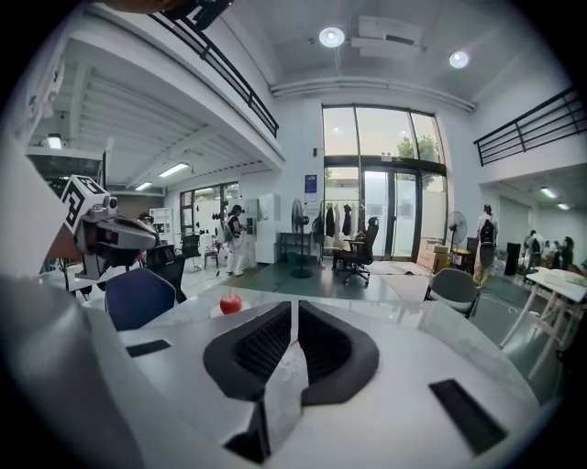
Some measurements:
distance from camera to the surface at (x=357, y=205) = 3.21 m.
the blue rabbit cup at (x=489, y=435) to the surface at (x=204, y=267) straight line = Not visible.
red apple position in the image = (x=230, y=302)
